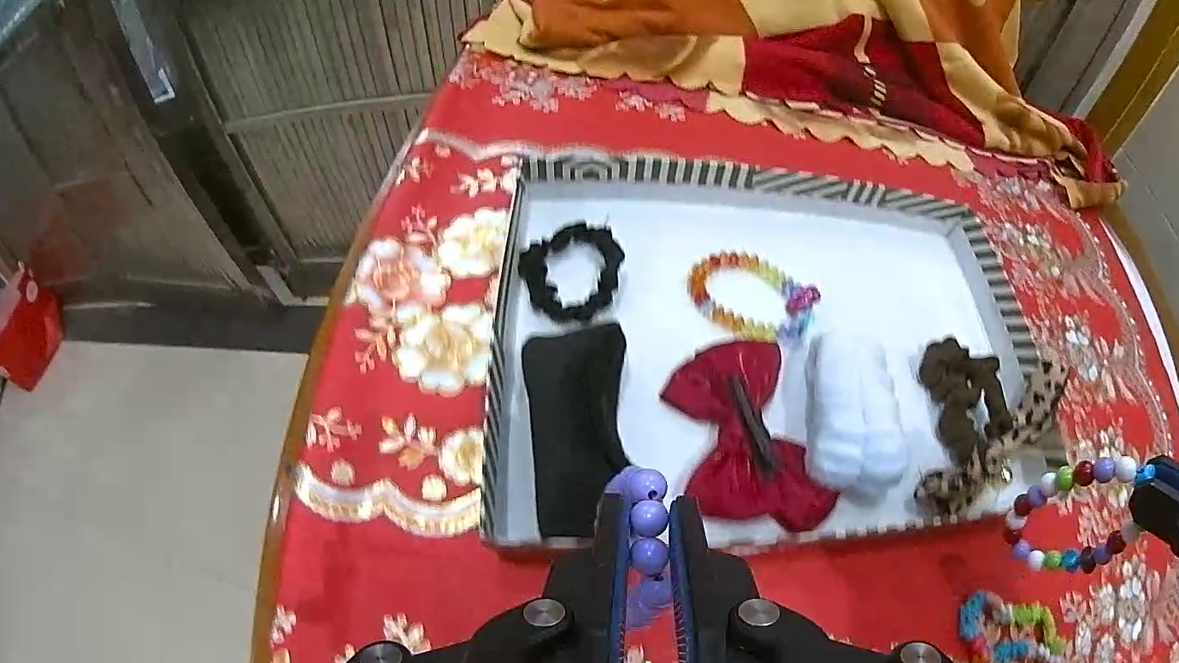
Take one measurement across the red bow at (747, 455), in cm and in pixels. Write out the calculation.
Physical size ≈ 9.2 cm
Endpoints: (705, 349), (772, 518)
Apparent size = √((772 - 705)² + (518 - 349)²) = 182 px
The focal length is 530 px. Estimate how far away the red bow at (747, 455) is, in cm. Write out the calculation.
Depth = focal length × physical size / apparent size = 530 × 9.2 / 182 = 26.8 cm
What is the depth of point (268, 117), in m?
0.693
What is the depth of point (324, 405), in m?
0.242
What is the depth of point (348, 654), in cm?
20.0
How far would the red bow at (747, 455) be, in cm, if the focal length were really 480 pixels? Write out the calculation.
Depth = focal length × physical size / apparent size = 480 × 9.2 / 182 = 24.3 cm
